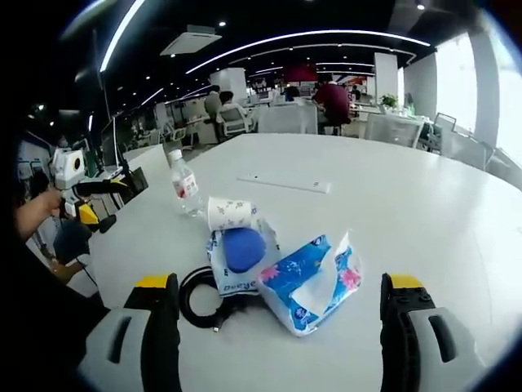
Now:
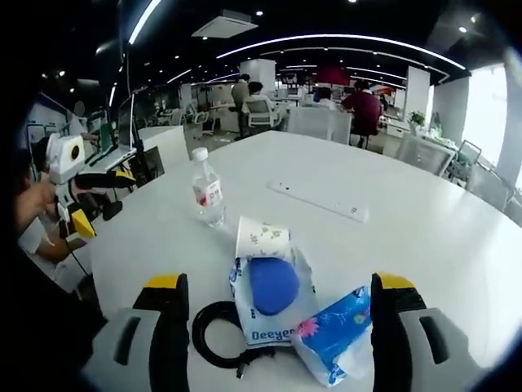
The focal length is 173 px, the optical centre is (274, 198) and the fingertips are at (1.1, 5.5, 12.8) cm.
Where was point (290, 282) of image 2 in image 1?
[257, 244]
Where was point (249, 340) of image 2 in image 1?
[221, 292]
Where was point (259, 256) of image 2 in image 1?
[230, 227]
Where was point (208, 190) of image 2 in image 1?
[185, 183]
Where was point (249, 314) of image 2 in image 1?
[223, 272]
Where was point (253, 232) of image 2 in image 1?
[220, 205]
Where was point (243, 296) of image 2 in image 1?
[218, 260]
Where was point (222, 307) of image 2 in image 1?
[202, 274]
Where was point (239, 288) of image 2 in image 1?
[214, 255]
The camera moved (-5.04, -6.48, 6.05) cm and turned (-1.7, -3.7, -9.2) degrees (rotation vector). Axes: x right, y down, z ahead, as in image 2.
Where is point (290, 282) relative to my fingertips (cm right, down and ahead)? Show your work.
Match in image 1: (257, 244)
Lens distortion: too large to triangulate
Depth by eye ≈ 25.8 cm
Right of the camera ≈ 2.6 cm
Down from the camera ≈ 13.6 cm
From the fingertips = (right, down, depth) − fingertips = (2.6, 13.6, 25.8) − (1.1, 5.5, 12.8) = (1.5, 8.1, 13.0) cm
Would the fingertips close on that exact spot? no
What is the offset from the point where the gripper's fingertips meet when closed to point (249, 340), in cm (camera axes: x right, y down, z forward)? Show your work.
Match in image 1: (221, 292)
Lens distortion: too large to triangulate
Depth by eye ≈ 16.3 cm
Right of the camera ≈ -3.3 cm
Down from the camera ≈ 18.2 cm
From the fingertips = (right, down, depth) − fingertips = (-3.3, 18.2, 16.3) − (1.1, 5.5, 12.8) = (-4.4, 12.7, 3.5) cm
Would the fingertips close on that exact spot? no
